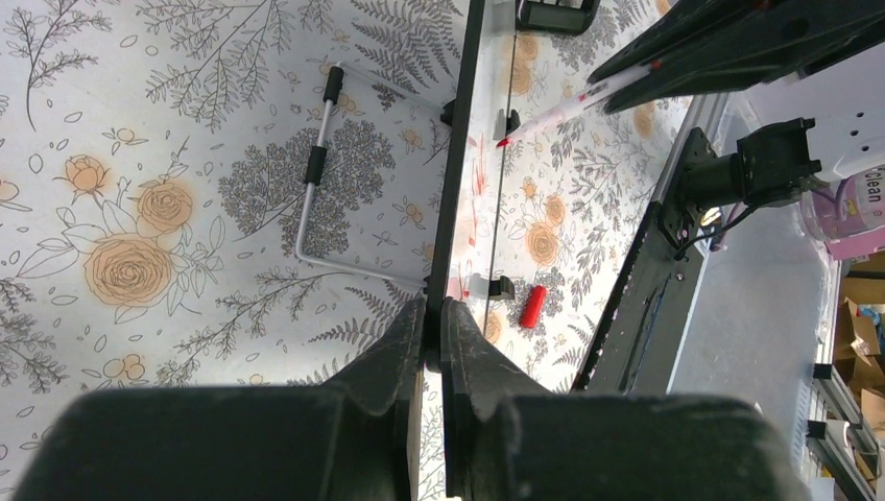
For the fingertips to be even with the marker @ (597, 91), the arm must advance 11.8 centimeters.
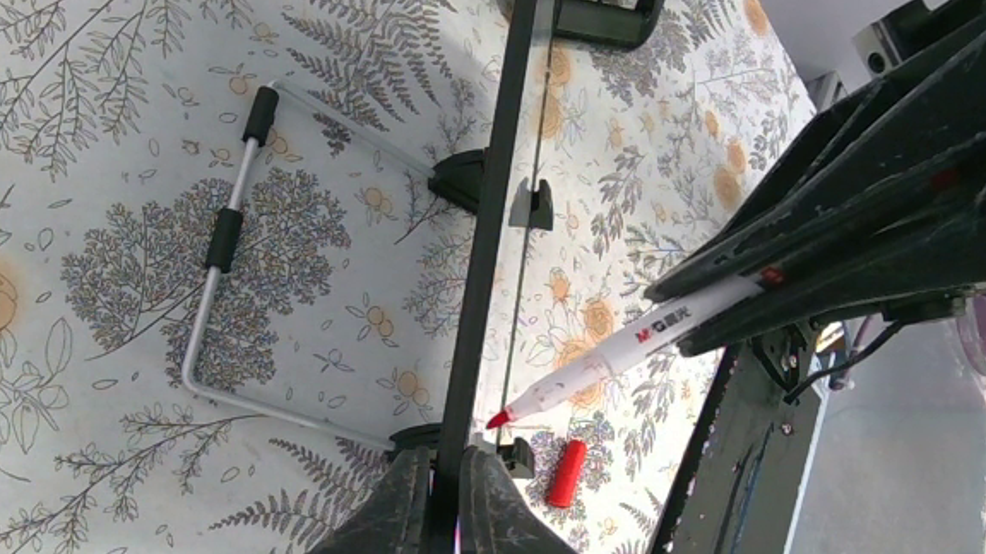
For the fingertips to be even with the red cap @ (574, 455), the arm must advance 15.4 centimeters.
